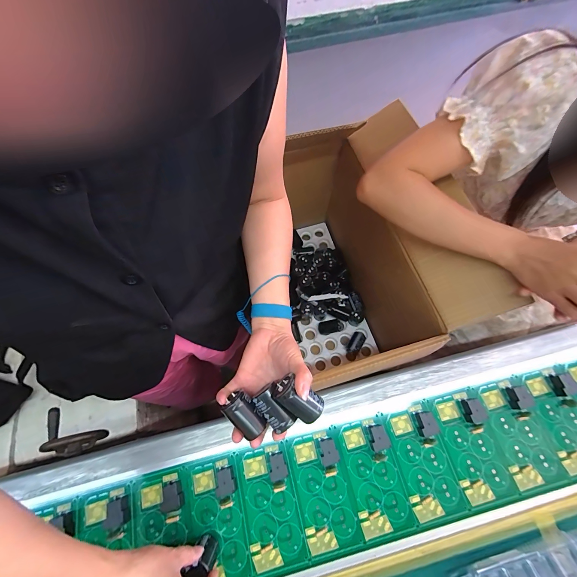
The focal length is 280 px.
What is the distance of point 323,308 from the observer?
73.7 cm

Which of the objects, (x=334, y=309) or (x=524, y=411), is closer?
(x=524, y=411)

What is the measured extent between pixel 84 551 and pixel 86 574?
0.019 meters

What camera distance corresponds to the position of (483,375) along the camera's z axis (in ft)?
1.519

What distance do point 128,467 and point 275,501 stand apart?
0.227m

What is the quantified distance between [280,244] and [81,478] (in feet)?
1.499

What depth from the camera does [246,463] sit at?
0.435 m

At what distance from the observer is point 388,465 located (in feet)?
1.402

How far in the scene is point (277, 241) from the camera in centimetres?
40.6

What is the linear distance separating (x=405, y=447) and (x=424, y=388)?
9.6 cm

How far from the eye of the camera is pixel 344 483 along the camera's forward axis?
0.421 metres

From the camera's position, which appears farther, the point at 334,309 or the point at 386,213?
the point at 334,309

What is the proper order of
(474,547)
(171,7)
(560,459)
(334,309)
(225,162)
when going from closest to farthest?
(171,7) < (225,162) < (474,547) < (560,459) < (334,309)

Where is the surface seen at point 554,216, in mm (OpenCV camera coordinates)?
(469, -127, 496)

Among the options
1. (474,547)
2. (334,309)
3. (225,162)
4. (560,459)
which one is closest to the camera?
(225,162)

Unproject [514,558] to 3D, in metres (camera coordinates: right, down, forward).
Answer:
(0.275, 0.329, 0.343)

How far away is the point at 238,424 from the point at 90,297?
21.2 cm

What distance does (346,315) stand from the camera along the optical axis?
0.737 meters

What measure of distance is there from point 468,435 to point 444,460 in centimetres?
5.5

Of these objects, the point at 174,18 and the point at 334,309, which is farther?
the point at 334,309

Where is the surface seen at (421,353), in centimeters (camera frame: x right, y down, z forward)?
(21.7, 10.6, 45.7)

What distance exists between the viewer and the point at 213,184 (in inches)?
9.76

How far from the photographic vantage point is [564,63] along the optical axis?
32.9cm
